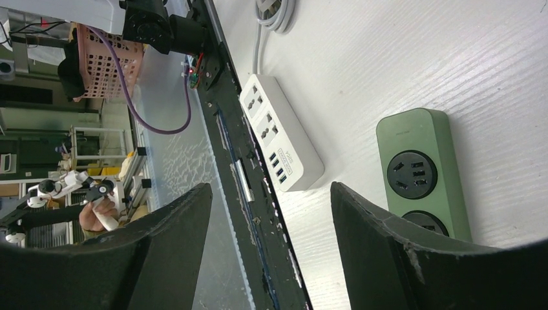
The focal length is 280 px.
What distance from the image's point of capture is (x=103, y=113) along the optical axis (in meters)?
4.88

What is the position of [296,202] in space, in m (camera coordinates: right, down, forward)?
(0.030, 0.057, 0.344)

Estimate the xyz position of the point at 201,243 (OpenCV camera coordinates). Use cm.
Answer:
(-3.3, 4.0, 12.9)

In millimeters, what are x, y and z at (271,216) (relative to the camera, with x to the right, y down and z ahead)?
(-2, 82, 382)

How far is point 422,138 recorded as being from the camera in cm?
20.0

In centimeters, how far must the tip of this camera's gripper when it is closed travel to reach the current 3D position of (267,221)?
24.9

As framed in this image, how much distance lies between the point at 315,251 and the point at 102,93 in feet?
2.98

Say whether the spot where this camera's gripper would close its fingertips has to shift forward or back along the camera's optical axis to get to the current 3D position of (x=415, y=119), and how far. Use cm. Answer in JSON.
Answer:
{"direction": "forward", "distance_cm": 5.5}

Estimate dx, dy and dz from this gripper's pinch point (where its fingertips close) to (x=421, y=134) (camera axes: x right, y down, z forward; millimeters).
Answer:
(109, -32, 51)

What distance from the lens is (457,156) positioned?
0.21 m

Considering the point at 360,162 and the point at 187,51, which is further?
the point at 187,51

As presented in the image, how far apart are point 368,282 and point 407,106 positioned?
188 mm

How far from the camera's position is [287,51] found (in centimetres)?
35.5

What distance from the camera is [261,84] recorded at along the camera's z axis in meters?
0.35

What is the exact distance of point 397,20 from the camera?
0.795 feet

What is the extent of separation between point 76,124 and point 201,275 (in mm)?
5203

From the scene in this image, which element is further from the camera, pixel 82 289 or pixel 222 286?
pixel 222 286

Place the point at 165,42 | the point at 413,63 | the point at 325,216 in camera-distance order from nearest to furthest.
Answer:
the point at 413,63 → the point at 325,216 → the point at 165,42

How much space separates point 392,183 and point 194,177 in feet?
1.45

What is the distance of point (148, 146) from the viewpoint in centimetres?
83.4

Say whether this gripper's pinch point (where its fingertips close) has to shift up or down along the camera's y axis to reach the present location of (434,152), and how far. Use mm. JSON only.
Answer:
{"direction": "up", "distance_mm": 19}

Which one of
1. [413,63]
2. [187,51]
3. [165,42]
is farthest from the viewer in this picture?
[187,51]

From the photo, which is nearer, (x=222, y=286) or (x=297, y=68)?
(x=297, y=68)

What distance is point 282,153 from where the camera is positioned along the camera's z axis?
0.32m

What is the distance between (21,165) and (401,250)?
556.9 centimetres

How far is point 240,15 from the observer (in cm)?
43.8

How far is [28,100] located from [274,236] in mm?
5589
